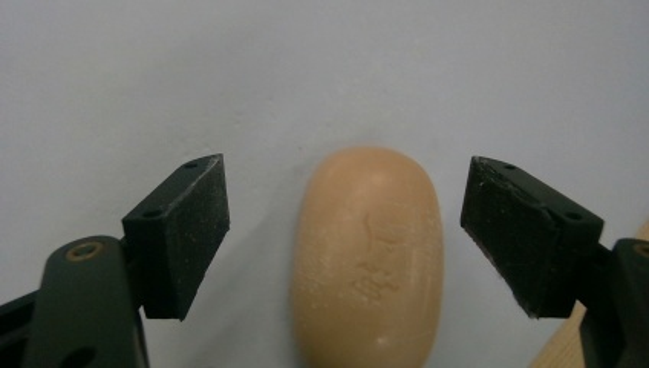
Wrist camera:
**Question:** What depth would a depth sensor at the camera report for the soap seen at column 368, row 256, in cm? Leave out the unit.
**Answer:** 11.5

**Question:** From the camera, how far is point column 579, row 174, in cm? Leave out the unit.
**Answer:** 16.4

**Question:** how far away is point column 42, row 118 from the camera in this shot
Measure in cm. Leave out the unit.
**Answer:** 14.8

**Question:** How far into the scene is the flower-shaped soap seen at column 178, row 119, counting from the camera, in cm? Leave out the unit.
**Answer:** not in frame

